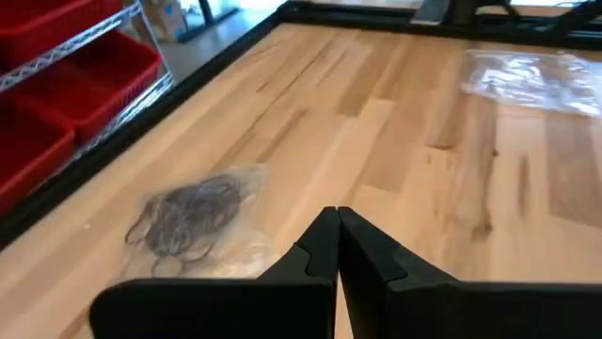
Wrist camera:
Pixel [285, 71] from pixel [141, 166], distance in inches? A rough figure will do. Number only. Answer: 11
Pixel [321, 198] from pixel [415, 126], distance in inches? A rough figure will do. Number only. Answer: 6
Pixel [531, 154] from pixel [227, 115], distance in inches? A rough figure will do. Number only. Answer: 15
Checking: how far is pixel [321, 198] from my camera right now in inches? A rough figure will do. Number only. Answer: 13
